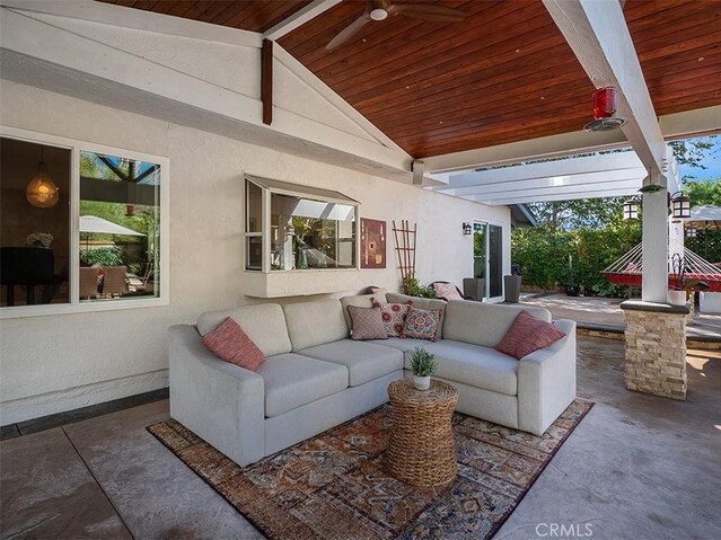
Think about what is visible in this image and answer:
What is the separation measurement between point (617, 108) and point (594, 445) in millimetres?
2516

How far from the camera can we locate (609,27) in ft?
6.90

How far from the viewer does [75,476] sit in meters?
2.43

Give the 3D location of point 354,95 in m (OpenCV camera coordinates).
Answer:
(-0.08, -2.34, 4.95)

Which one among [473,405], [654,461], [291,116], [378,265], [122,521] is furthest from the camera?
[378,265]

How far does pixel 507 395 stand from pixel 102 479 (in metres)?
2.97

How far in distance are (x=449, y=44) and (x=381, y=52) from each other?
73 cm

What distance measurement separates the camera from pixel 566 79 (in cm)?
393

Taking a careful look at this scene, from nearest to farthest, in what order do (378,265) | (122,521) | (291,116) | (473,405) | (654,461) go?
1. (122,521)
2. (654,461)
3. (473,405)
4. (291,116)
5. (378,265)

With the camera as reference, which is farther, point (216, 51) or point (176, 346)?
point (216, 51)

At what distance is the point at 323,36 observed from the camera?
4.03m

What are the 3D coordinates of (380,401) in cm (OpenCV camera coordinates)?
(19, 125, 351)

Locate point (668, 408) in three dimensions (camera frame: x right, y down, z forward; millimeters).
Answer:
(2936, 1324, 3526)

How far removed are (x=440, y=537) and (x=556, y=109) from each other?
15.2 ft

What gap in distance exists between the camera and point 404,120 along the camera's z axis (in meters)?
5.28

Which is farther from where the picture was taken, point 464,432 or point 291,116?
point 291,116

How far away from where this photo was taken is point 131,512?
2088 millimetres

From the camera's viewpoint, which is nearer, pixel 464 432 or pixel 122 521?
pixel 122 521

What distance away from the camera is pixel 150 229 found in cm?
394

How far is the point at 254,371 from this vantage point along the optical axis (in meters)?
2.94

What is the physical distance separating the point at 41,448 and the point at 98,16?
3396 millimetres

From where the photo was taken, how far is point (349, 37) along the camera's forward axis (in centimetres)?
315

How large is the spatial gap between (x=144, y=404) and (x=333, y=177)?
3.91 metres
